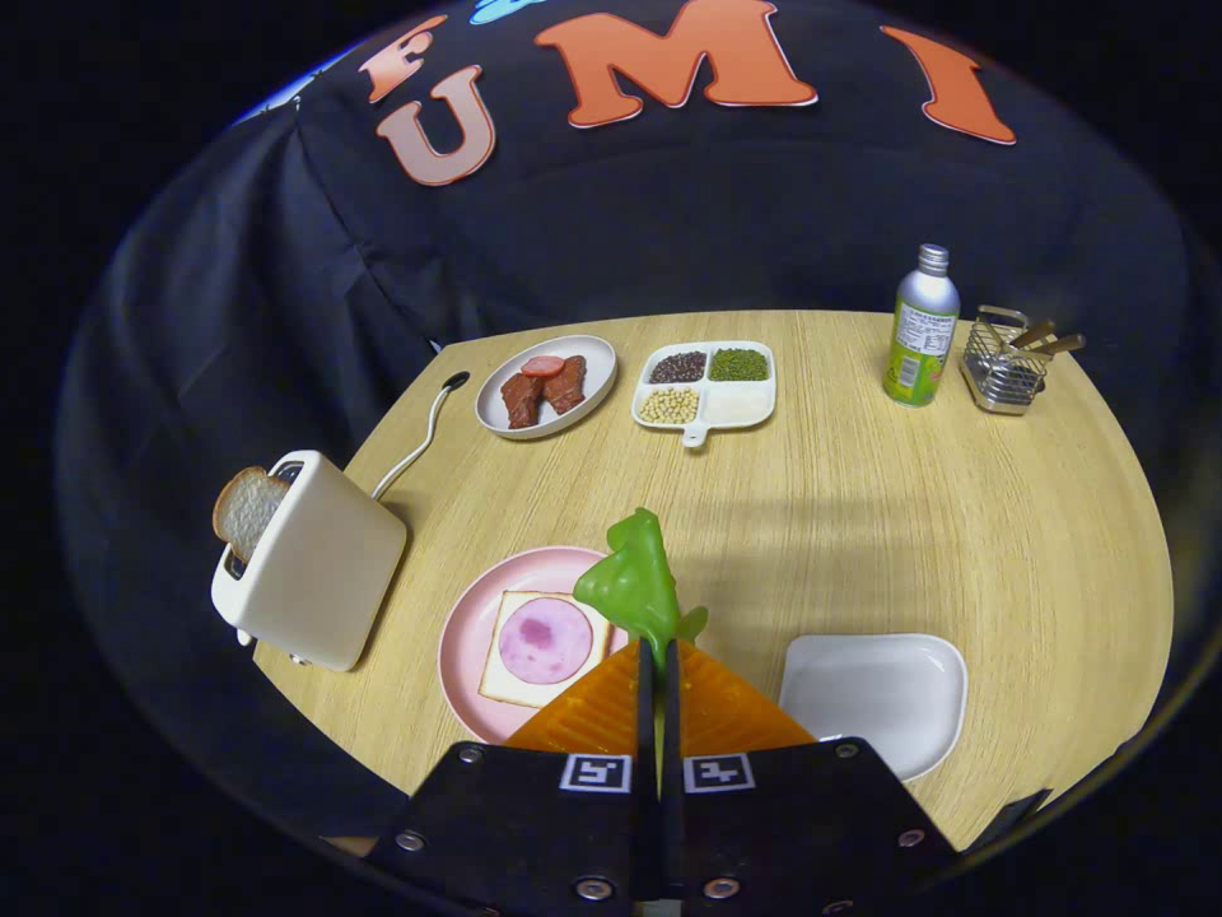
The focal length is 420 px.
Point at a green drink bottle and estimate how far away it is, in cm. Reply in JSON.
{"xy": [929, 301], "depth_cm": 28.2}
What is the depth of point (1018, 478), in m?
0.303
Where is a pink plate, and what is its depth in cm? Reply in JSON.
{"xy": [544, 568], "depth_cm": 34.6}
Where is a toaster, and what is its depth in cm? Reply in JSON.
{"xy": [340, 530], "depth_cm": 32.2}
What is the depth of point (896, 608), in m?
0.273
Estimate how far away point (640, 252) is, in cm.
62.4
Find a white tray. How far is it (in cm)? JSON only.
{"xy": [736, 403], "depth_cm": 43.9}
